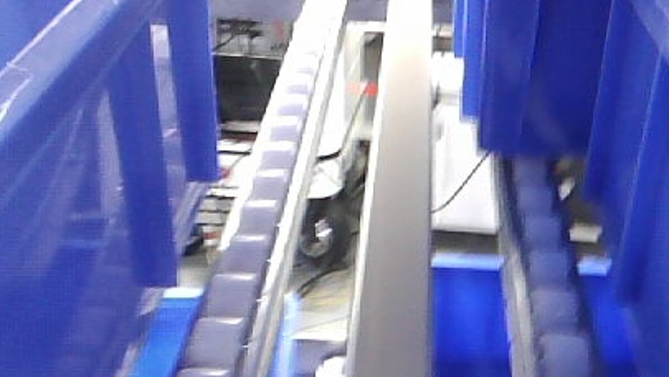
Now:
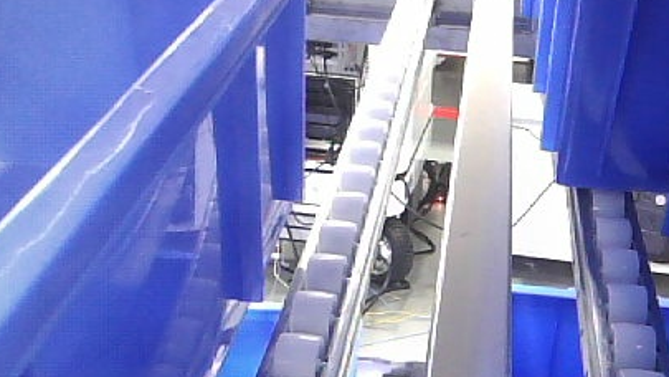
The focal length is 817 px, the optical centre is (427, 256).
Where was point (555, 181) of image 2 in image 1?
[477, 150]
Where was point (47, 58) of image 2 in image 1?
out of view
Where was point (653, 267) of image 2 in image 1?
[573, 234]
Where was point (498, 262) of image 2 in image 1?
[418, 235]
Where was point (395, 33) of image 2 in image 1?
[314, 8]
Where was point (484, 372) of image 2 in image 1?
[405, 346]
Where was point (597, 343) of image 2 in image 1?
[519, 311]
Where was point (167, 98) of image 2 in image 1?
[45, 77]
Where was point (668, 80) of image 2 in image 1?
[580, 46]
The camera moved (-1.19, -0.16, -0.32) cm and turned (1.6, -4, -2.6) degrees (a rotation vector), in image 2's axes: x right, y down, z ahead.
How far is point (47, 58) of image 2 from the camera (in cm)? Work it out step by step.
Same point in image 1: out of view, so can't triangulate
Estimated depth ≈ 48.6 cm
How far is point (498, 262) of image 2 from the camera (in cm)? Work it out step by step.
Same point in image 1: (418, 235)
Lens distortion: small
Corrected for the turn = (418, 235) rotated by (-1.6, 4, 2.6) degrees = (476, 259)
Shift in x = 476 - 498 = -22 px
Pixels from centre = 476 - 427 = 49 px
Depth = (focal length × move right - pixels from centre × move ahead) / shift = (817 × (-1.19) - 49 × (-0.32)) / (-22) = (-972.23 - (-15.68)) / (-22) = -956.55 / (-22) = 43.5 cm
